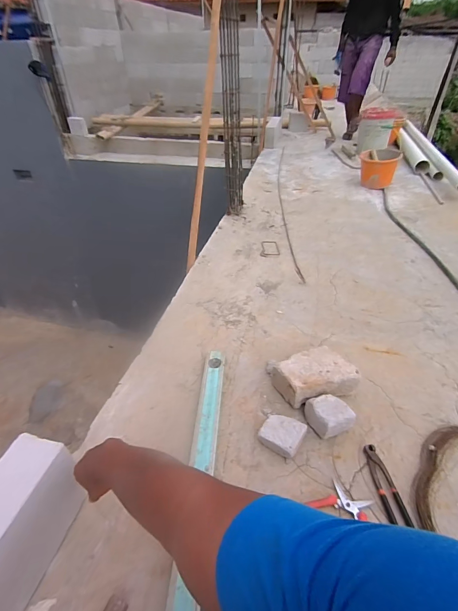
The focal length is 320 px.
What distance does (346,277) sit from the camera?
1.46 meters

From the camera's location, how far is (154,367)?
1.02m

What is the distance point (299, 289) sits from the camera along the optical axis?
1.38 metres

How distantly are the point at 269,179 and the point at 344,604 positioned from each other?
2.71 meters

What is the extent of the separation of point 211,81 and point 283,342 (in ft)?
3.85

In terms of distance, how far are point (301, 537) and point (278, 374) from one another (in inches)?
26.94

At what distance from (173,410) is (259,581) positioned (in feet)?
2.24

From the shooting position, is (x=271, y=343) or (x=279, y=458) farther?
(x=271, y=343)

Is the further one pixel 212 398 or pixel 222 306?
pixel 222 306

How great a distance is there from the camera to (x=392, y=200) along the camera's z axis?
229.4 cm

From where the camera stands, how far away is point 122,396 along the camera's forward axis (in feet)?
3.07

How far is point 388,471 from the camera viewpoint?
780 mm

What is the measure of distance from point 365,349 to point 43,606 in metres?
1.03

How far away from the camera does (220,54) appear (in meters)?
1.63

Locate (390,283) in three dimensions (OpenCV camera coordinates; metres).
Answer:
(0.730, -0.099, 1.435)

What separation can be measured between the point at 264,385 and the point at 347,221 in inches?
54.86

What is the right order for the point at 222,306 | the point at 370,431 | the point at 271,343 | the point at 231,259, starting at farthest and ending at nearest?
the point at 231,259 > the point at 222,306 > the point at 271,343 > the point at 370,431

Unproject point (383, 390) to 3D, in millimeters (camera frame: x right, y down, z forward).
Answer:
(472, 259, 971)

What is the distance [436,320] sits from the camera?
1.23 metres

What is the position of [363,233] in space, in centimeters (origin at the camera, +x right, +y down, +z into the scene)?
(78.6, -41.8, 185.0)

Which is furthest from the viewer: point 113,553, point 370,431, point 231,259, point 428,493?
point 231,259

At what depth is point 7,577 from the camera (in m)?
0.52

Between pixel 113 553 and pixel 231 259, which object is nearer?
pixel 113 553
